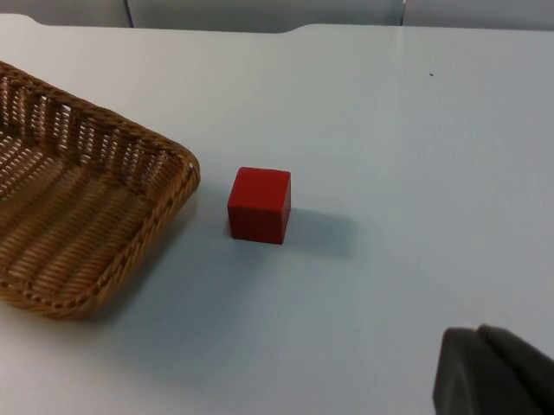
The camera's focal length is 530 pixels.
Input: What's the range from the camera to the spot at column 312, row 115? Answer in a sentence.
Output: From the lens, the spot at column 312, row 115 is about 61.9 cm away.
Input: Tell me which of the spot at column 344, row 166 and the basket at column 130, row 251 is more distant from the lens. Answer in a sentence.
Output: Of the spot at column 344, row 166 and the basket at column 130, row 251, the one with the larger depth is the spot at column 344, row 166.
Input: The spot at column 381, row 103 — depth? Answer in a sentence.
Output: In camera coordinates, the spot at column 381, row 103 has a depth of 63.1 cm.
